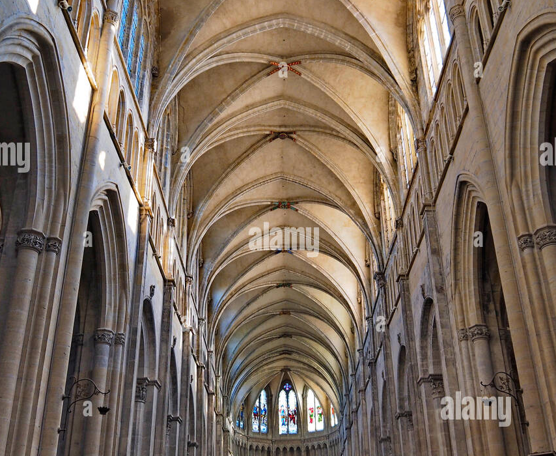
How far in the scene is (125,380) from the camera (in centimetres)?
1611

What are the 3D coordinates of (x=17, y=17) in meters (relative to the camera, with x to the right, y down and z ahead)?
(-4.00, -3.22, 9.83)

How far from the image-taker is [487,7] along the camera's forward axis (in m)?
13.9

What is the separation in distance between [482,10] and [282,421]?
4951 centimetres

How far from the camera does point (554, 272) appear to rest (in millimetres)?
10312

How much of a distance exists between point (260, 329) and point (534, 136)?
36.7 m

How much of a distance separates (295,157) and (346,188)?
2.86 m

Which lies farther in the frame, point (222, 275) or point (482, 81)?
point (222, 275)

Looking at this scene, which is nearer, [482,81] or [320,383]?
[482,81]

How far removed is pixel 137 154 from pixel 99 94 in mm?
4917

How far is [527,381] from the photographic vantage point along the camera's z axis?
10.6 m

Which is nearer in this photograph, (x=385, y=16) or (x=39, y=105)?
(x=39, y=105)

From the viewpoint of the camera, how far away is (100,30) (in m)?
14.9

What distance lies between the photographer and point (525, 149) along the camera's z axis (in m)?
11.7

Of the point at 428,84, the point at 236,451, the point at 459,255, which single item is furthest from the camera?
the point at 236,451

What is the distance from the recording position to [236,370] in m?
48.4

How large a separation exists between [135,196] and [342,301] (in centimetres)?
2214

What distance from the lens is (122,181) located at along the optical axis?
52.4 feet

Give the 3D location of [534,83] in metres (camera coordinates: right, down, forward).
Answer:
(4.61, -2.58, 11.31)

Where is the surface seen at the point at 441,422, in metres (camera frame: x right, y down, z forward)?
(5.01, 5.95, 18.63)

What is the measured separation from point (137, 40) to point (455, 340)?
41.4ft

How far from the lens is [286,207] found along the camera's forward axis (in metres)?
32.8

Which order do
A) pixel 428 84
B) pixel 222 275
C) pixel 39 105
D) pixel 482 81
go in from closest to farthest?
pixel 39 105 < pixel 482 81 < pixel 428 84 < pixel 222 275
